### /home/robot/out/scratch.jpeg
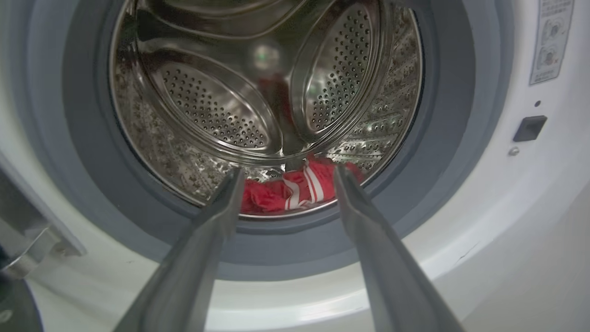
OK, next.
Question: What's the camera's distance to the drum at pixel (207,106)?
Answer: 0.537 meters.

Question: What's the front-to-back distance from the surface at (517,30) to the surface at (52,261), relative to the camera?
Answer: 0.057 meters.

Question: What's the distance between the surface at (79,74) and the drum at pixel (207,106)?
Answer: 0.397 meters.

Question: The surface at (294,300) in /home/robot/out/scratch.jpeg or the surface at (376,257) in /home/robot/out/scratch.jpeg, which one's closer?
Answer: The surface at (376,257) in /home/robot/out/scratch.jpeg.

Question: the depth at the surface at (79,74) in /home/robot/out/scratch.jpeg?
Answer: 0.150 meters.

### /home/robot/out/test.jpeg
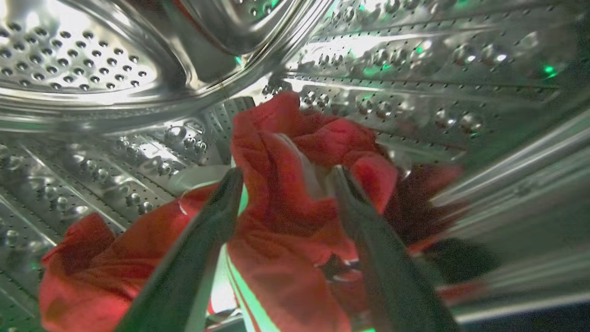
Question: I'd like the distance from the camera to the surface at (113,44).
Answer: 0.256 meters.

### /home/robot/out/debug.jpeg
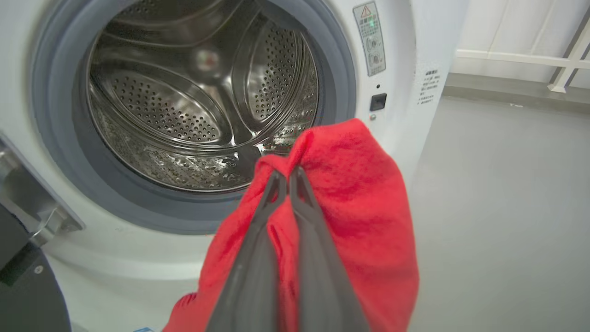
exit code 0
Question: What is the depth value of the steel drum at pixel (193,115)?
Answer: 0.630 meters.

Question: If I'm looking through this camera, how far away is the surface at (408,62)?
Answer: 0.280 meters.

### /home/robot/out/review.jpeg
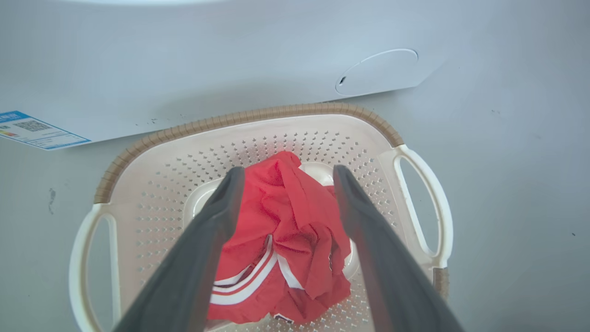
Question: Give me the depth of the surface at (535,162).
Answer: 0.398 meters.

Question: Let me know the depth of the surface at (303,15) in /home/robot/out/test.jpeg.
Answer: 0.282 meters.

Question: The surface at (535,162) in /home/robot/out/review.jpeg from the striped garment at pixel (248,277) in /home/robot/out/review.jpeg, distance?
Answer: 0.530 meters.

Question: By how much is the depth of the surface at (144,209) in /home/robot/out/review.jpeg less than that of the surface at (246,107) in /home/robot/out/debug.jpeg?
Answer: 0.437 meters.

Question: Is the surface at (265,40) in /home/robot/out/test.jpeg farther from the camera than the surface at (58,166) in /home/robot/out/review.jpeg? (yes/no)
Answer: No.

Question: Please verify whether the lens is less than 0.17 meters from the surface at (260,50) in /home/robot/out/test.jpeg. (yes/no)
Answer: No.

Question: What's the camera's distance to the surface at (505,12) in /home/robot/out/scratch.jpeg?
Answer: 0.131 meters.

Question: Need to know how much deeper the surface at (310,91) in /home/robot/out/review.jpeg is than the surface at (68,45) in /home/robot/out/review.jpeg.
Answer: 0.148 meters.

